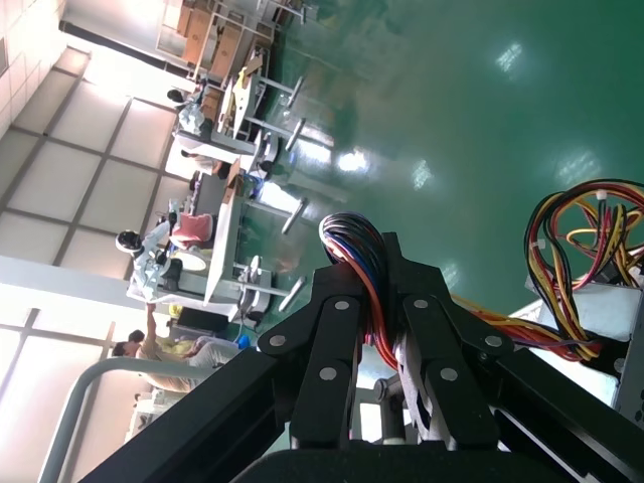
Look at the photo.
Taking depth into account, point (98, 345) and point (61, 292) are 1.16 metres apart.
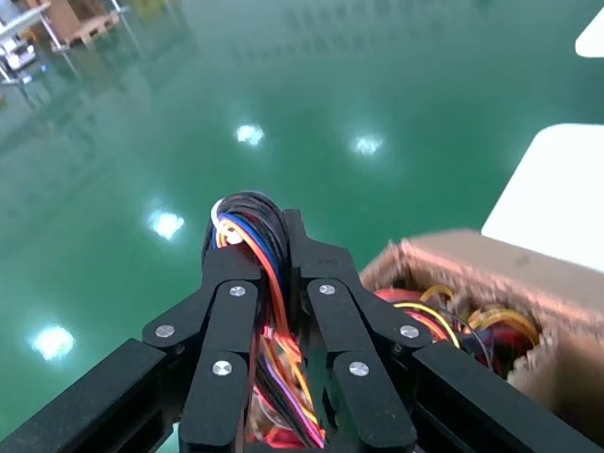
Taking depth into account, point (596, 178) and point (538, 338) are 0.53 metres apart.
